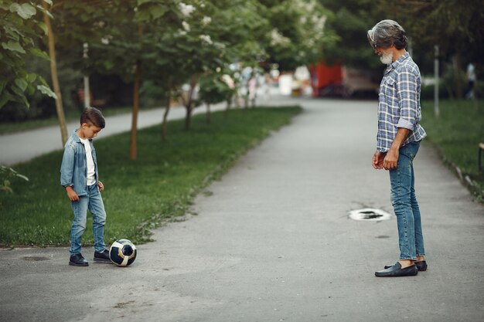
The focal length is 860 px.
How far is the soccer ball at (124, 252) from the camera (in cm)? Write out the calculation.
Edge pixels: (108, 252), (137, 252)
Physical span ≈ 25.3 cm
Span in the image = 137 − 108 = 29 px
Depth = focal length × physical span ÷ span in the image = 860 × 25.3 ÷ 29 = 750.3 cm
